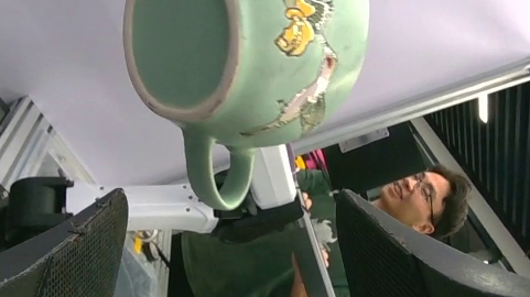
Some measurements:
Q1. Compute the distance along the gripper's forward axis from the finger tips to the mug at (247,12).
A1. 2.8 cm

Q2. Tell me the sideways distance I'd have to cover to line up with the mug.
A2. Right by 0.6 cm

